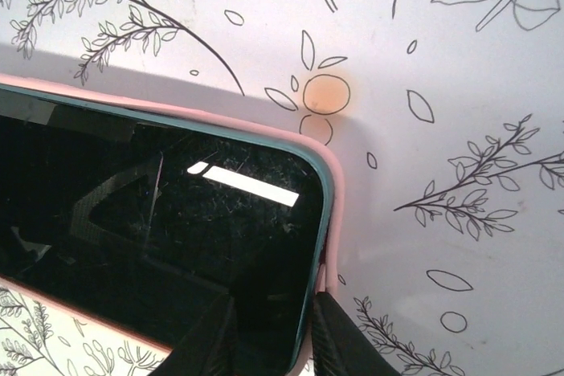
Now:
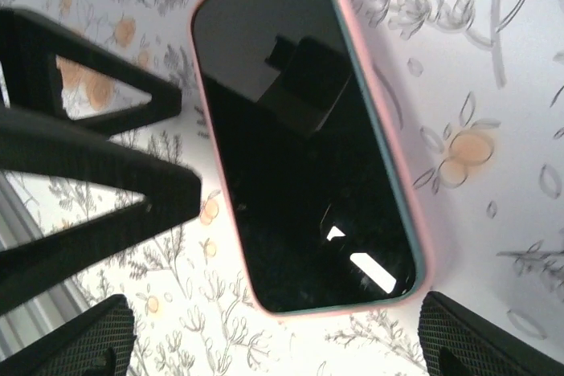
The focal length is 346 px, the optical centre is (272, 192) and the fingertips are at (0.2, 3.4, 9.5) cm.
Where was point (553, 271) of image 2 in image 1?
[456, 208]
